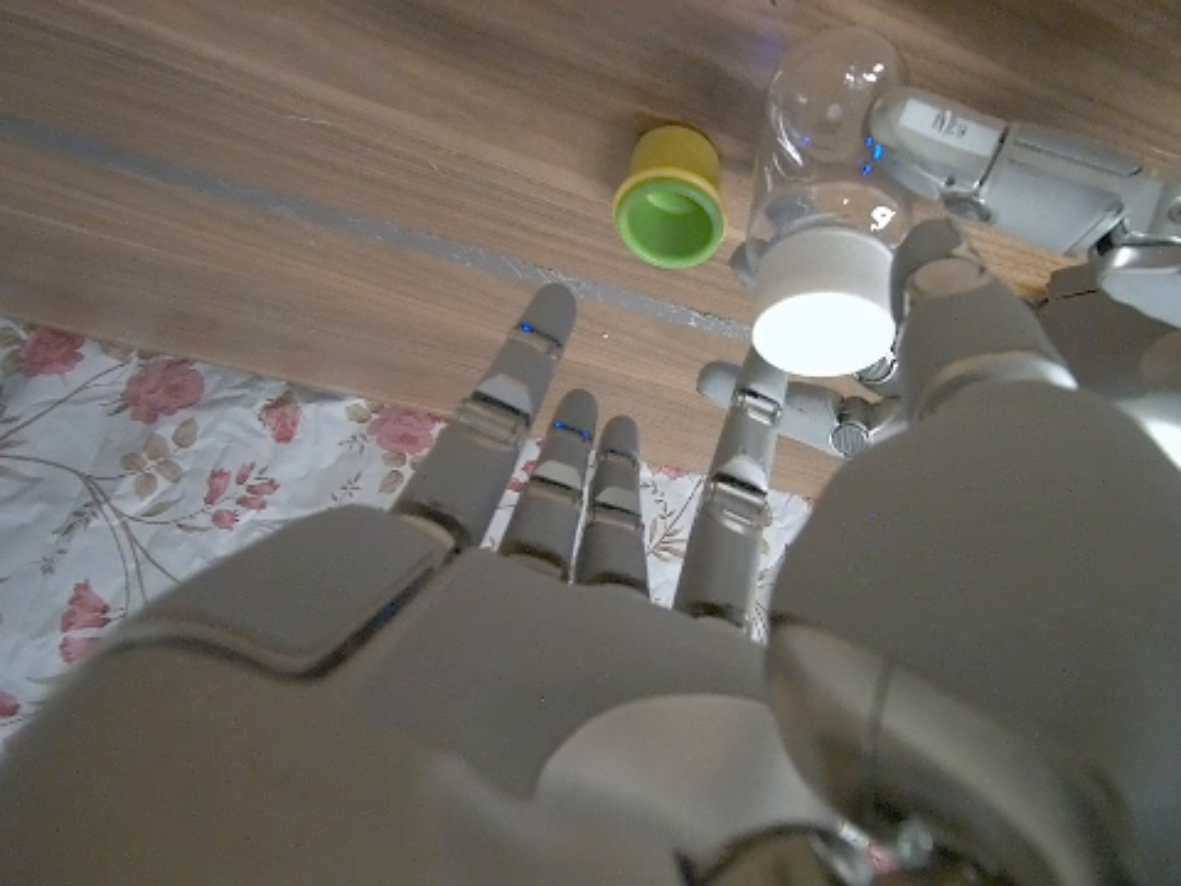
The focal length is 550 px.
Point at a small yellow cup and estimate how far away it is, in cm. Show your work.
Pixel: (668, 195)
Opposite edges: (616, 196), (719, 196)
Size in the image = 719 − 616 = 103 px
Physical size ≈ 4.6 cm
Depth = focal length × physical size ÷ size in the image = 550 × 4.6 ÷ 103 = 24.6 cm
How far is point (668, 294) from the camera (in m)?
0.358
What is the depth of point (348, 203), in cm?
31.3
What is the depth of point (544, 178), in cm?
28.5
